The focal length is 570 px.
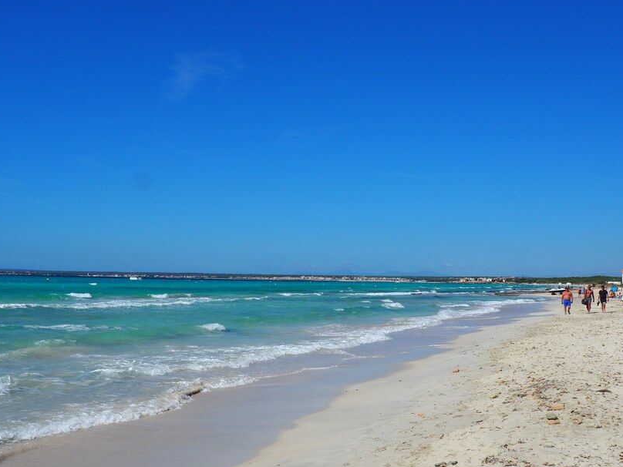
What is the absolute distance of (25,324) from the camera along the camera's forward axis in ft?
75.5

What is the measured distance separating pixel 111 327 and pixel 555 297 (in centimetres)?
6023

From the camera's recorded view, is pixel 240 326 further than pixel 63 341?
Yes

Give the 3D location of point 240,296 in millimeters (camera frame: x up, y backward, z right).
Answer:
(-6350, -56766, -7195)

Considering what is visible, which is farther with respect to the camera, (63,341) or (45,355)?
(63,341)

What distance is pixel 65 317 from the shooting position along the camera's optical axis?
27.7 m

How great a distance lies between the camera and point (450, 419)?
7.56 m

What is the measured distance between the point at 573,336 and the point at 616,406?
11.7 meters

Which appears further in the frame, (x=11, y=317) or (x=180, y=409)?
(x=11, y=317)

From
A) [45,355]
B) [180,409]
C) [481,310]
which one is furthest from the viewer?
[481,310]

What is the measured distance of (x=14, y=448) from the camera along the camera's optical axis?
6.78 meters

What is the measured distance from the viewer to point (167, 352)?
1585 cm

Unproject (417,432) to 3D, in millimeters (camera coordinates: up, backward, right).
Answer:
(-2483, -7063, 1314)

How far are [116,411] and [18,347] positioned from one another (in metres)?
8.96

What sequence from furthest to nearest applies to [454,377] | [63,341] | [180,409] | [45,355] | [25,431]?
1. [63,341]
2. [45,355]
3. [454,377]
4. [180,409]
5. [25,431]

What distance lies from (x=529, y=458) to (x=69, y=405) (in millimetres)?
7204

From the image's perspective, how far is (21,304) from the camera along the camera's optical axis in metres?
36.0

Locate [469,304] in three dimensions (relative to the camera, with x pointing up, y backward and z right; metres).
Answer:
(-6.15, -49.74, 13.67)

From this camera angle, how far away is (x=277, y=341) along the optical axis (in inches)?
759

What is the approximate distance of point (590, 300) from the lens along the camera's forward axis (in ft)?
106

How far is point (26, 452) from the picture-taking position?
6718 mm

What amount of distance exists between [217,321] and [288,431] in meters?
18.5

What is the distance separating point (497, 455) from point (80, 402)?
7009mm
